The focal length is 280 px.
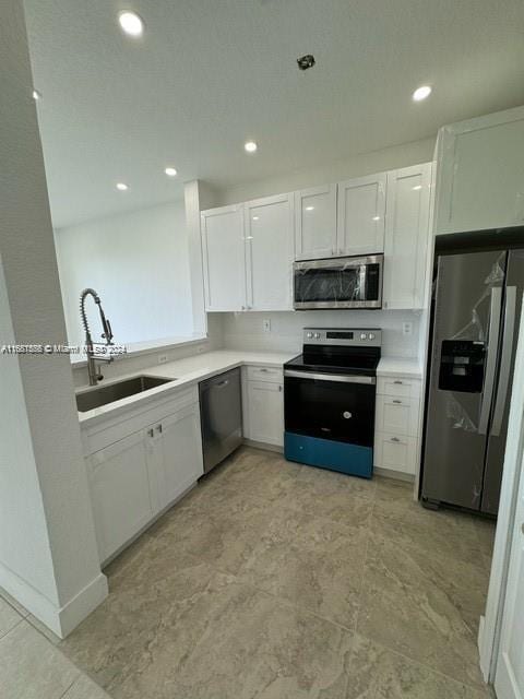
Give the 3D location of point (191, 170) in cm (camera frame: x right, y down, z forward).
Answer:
(-70, -178, 283)

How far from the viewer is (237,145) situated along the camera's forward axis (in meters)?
2.40

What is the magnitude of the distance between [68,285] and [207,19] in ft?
16.6

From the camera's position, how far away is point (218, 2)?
125 cm

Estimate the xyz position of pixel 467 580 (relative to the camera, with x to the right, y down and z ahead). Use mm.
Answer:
(1094, 1228, 1515)

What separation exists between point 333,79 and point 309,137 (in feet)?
2.05

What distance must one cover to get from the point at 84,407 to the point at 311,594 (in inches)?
71.1

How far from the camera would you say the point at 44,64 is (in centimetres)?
154

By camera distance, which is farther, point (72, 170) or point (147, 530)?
point (72, 170)

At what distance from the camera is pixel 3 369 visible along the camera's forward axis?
3.69 ft

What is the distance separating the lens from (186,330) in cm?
405

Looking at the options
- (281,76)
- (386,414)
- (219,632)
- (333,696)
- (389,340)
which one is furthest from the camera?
(389,340)

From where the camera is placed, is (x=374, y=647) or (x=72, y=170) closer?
(x=374, y=647)

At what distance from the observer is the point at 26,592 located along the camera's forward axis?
55.1 inches

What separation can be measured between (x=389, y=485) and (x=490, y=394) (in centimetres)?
107

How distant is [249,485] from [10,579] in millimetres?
1485

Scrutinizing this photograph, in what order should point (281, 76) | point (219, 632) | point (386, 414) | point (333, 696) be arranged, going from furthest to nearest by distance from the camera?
point (386, 414) → point (281, 76) → point (219, 632) → point (333, 696)

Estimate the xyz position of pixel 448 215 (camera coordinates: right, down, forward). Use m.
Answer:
(1.18, -0.85, 1.81)

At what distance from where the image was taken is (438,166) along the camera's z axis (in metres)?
1.82

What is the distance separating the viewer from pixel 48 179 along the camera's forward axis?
3072 millimetres

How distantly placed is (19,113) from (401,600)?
265cm

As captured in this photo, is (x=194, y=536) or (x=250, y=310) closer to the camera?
(x=194, y=536)

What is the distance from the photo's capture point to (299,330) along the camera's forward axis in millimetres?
3074
